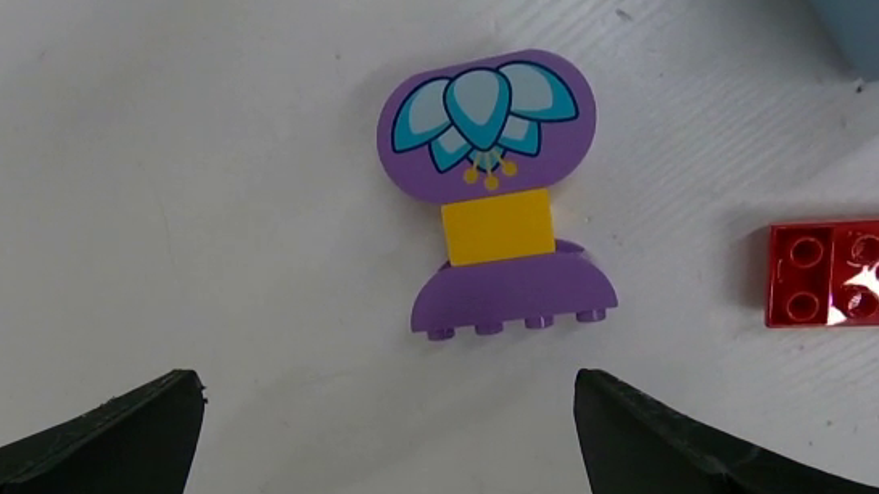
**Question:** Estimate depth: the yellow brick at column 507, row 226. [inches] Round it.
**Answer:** 7 inches

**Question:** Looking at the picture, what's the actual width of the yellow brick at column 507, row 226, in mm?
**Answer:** 18 millimeters

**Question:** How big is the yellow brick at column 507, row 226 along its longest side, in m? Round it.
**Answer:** 0.03 meters

